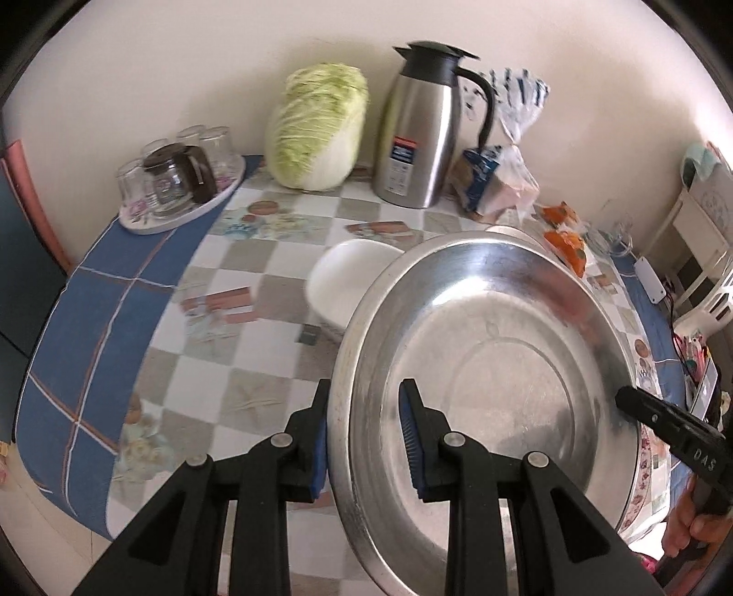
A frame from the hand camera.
[request] How far does the point at (440,543) sit from the point at (289,113) in centimetres?
[reply] roughly 46 cm
[request] Camera-to-point at (183,119) range in centimetres?
[reply] roughly 41 cm
[request] How far is the point at (357,363) to the point at (394,144) in centimetres?
[reply] roughly 37 cm
[request] What's the camera depth reading for the point at (289,113) in centimetres?
[reply] roughly 30 cm
[request] What's the camera's distance to the point at (215,431) in centimetres?
[reply] roughly 22 cm
